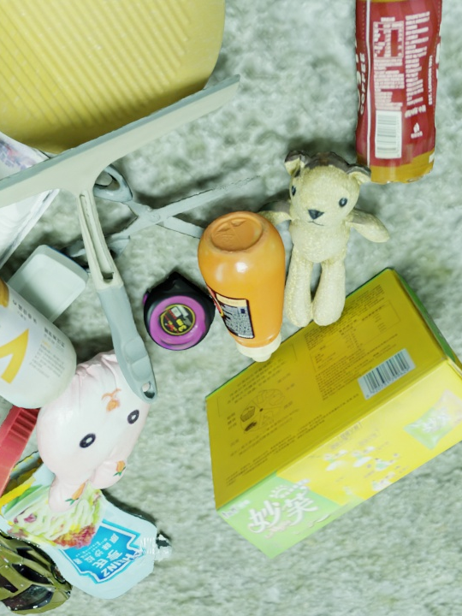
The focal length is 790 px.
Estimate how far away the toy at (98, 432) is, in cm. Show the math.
Edges: (110, 351), (55, 511)
Actual span ≈ 14.7 cm
Span in the image = √((110 − 55)² + (511 − 351)²) = 169 px
Depth = focal length × actual span ÷ span in the image = 790 × 14.7 ÷ 169 = 68.7 cm
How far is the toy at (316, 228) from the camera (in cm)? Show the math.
Edges: (324, 152), (324, 326)
Actual span ≈ 13.6 cm
Span in the image = 326 − 152 = 174 px
Depth = focal length × actual span ÷ span in the image = 790 × 13.6 ÷ 174 = 61.7 cm
